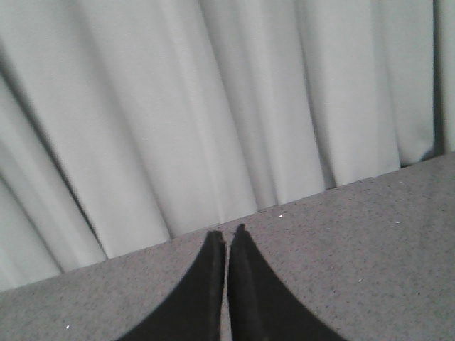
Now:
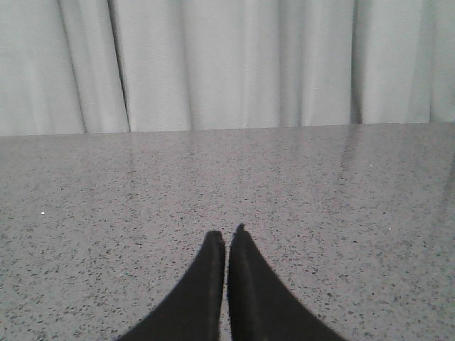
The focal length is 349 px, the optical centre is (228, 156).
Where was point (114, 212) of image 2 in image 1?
out of view
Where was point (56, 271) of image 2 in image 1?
out of view
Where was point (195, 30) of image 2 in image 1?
[150, 144]
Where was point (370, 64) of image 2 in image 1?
[334, 131]
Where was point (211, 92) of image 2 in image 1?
[181, 196]
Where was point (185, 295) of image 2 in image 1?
on the gripper
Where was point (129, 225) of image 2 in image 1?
out of view
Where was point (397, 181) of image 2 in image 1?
[388, 304]
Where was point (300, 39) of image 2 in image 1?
[259, 128]
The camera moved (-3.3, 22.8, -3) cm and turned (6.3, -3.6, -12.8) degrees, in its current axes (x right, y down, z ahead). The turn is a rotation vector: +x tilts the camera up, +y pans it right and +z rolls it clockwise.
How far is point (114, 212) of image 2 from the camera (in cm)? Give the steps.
Same point in image 1: out of view, so can't triangulate
Depth ~ 34.3 cm
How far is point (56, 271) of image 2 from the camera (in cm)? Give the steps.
Same point in image 1: out of view, so can't triangulate
Depth ~ 26.1 cm
